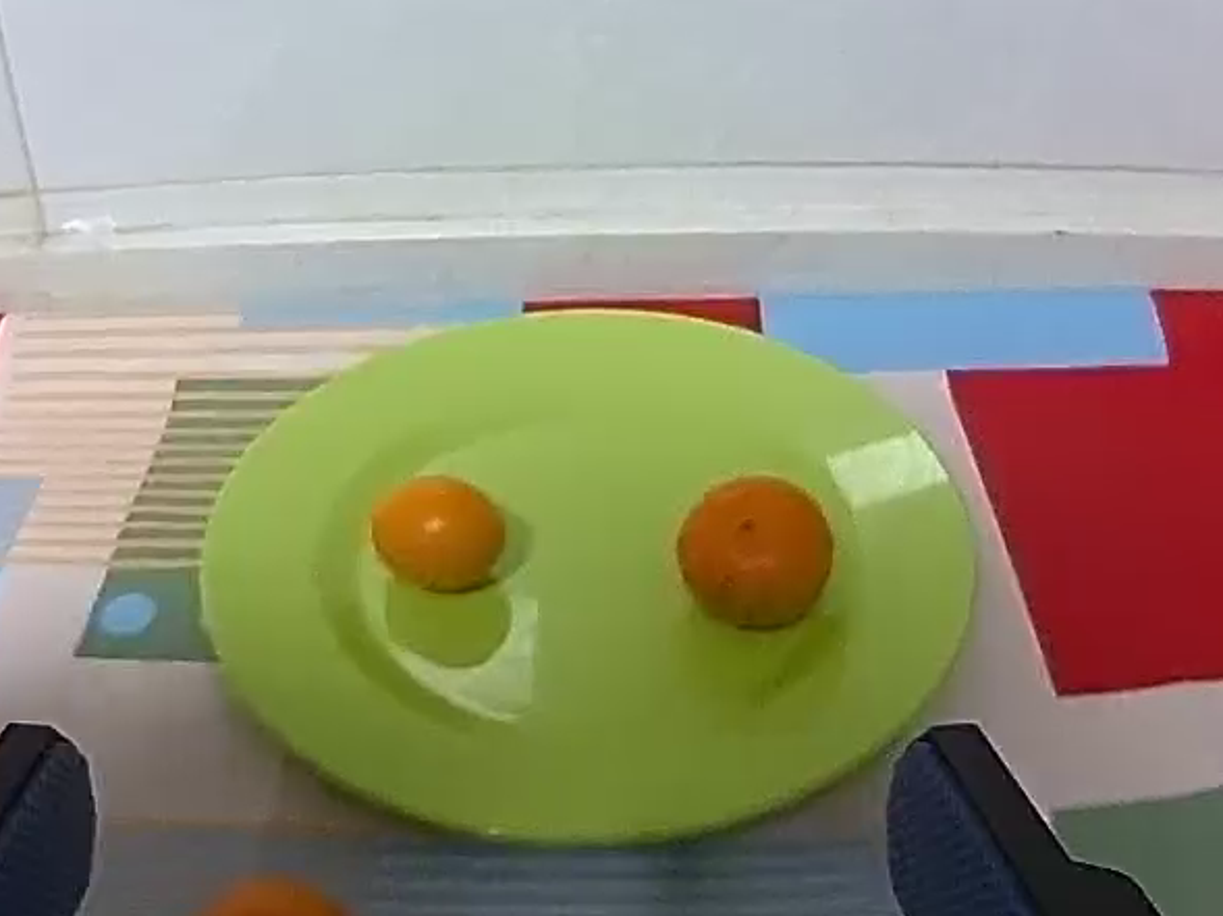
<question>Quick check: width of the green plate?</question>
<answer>21.5 cm.</answer>
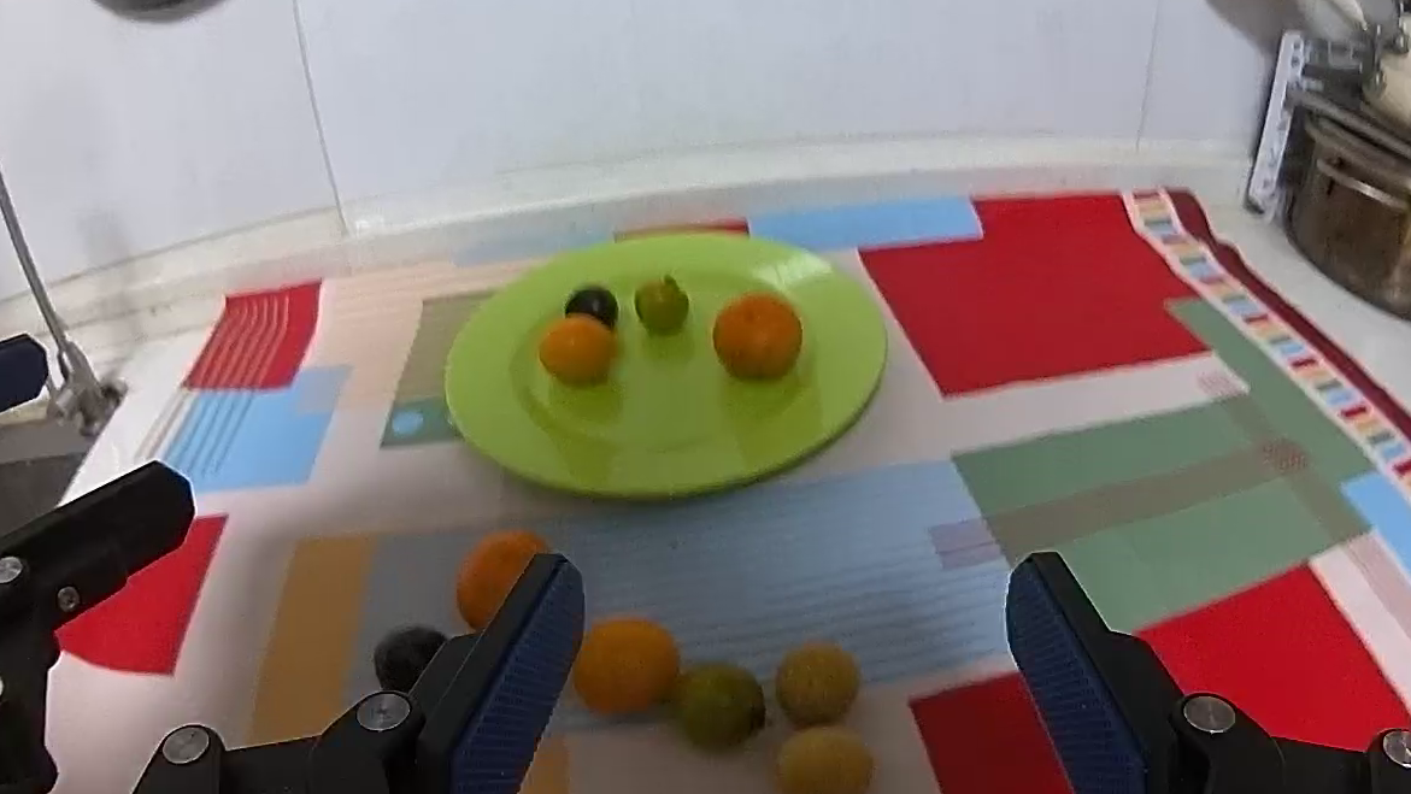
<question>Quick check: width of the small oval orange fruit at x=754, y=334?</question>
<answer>4.2 cm.</answer>
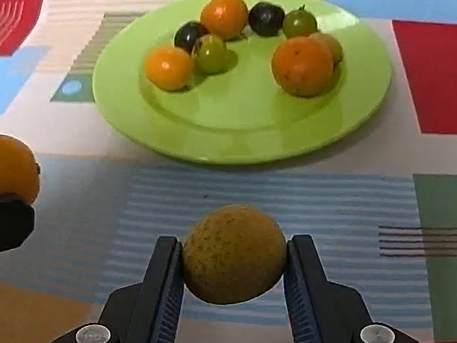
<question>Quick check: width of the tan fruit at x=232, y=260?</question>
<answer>2.5 cm.</answer>
